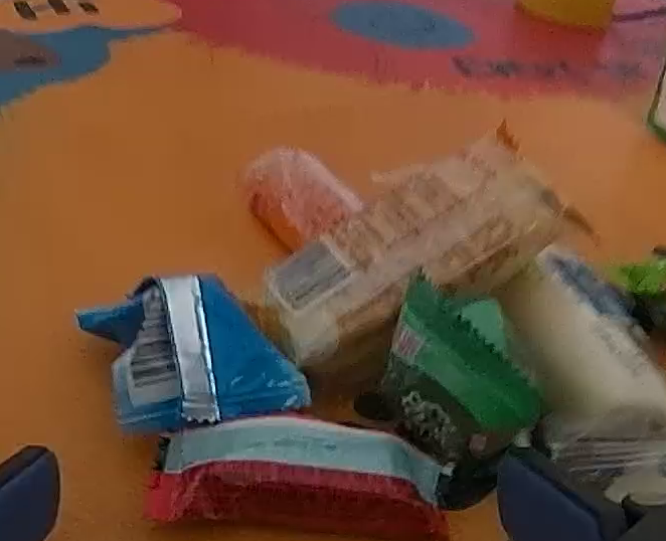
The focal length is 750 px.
- farther object (pixel (x=60, y=458) | pixel (x=646, y=200)): Pixel (x=646, y=200)
- sensor-to-pixel (x=360, y=475) distance: 16.3 centimeters
- pixel (x=456, y=280) distance from lens: 18.9 centimeters
- lens-to-pixel (x=509, y=408) distance: 15.9 centimeters
- distant one of pixel (x=549, y=528), pixel (x=335, y=338): Pixel (x=335, y=338)
